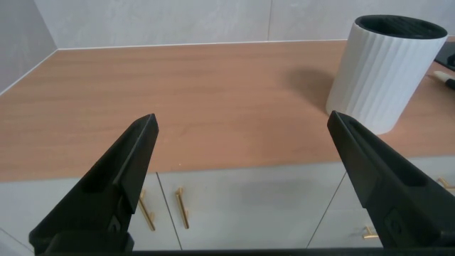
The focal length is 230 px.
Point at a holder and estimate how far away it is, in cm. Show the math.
Location: (384, 71)
Endpoints: (345, 51), (418, 84)
Span in the image = √((418 - 345)² + (84 - 51)²) = 80 px
Physical span ≈ 14.1 cm
Depth = focal length × physical span / span in the image = 230 × 14.1 / 80 = 40.5 cm
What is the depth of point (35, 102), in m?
0.57
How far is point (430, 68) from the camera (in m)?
0.74
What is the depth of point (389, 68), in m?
0.40
